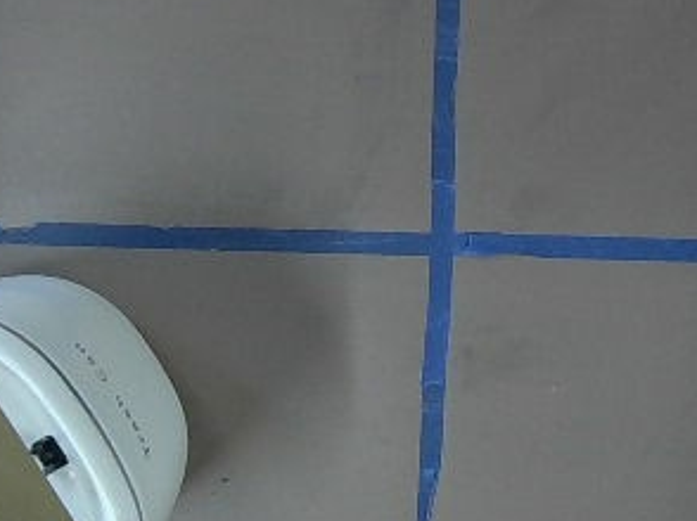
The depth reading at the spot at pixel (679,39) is forty-five centimetres.
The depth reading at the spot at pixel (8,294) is forty centimetres.
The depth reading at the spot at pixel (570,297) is forty-seven centimetres.
